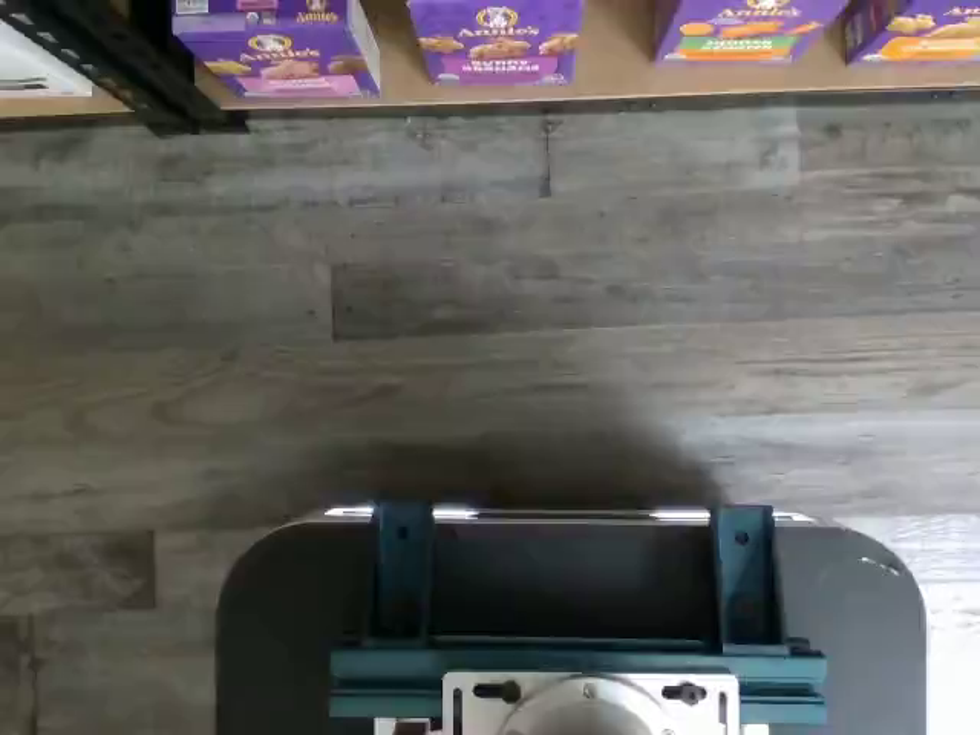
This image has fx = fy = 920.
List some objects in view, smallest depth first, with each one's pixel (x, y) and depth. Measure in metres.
- purple snack box: [259, 48]; 0.760 m
- purple snack box: [461, 42]; 0.797 m

